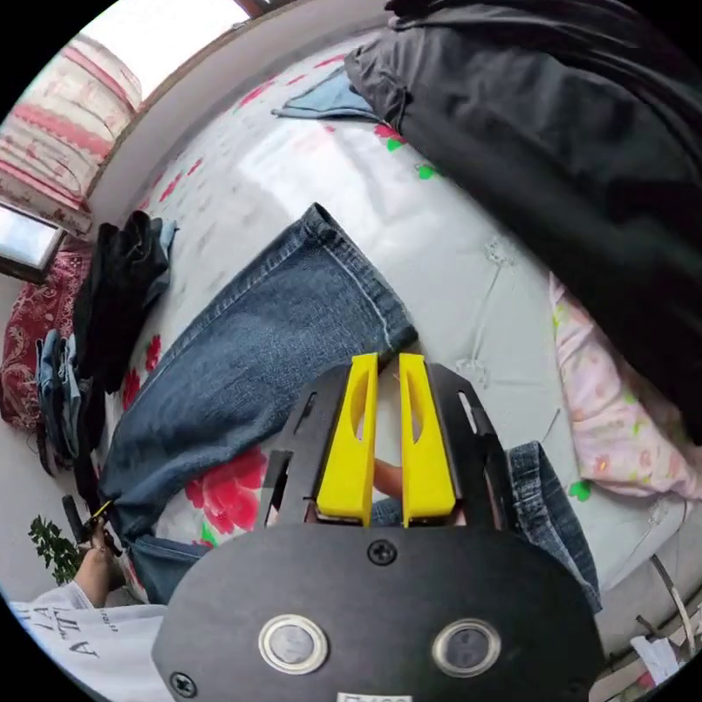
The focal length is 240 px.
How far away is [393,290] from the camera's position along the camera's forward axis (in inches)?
8.23

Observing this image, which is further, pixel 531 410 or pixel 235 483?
pixel 235 483

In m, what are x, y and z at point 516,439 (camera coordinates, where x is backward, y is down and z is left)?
(-0.144, 0.063, -0.119)

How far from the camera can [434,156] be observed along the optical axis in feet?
0.62

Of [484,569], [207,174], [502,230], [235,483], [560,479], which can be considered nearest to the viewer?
[484,569]

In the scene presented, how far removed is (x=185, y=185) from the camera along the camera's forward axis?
583 millimetres

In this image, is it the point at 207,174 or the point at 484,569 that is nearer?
the point at 484,569

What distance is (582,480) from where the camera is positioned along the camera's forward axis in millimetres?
114

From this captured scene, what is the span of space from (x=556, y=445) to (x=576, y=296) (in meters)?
0.11

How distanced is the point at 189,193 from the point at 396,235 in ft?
2.23

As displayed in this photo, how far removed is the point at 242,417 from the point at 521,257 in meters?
0.31

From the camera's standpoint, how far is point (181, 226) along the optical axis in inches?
18.67

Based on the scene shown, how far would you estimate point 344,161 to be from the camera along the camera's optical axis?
11.17 inches

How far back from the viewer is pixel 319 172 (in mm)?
298

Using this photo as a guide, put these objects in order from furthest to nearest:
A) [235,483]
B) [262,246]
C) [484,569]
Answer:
[262,246], [235,483], [484,569]

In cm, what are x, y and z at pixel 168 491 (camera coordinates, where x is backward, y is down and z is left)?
(-28.5, 21.1, 29.1)

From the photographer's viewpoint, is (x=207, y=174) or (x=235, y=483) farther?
(x=207, y=174)

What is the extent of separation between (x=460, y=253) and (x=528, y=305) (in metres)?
0.07

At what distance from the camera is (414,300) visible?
20.0 centimetres

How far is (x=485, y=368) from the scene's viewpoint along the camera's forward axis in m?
0.17

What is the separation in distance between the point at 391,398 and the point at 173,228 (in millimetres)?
651

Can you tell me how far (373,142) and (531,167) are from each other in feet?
0.82

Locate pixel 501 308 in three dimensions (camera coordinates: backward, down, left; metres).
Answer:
(-0.168, -0.035, -0.118)
